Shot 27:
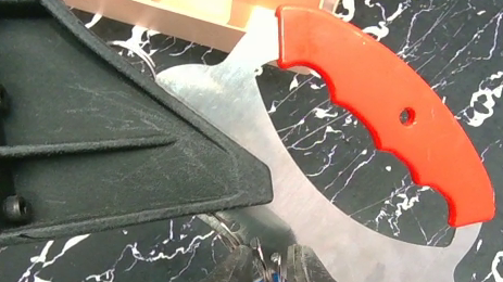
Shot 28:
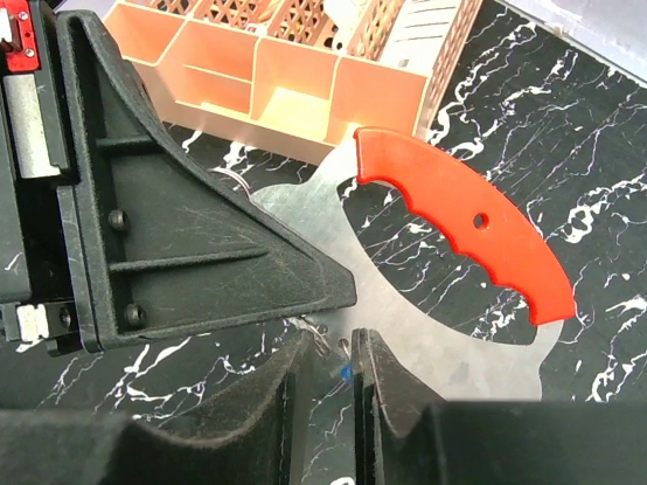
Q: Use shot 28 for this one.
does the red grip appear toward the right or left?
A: right
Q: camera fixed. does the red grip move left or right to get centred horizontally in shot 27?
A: left
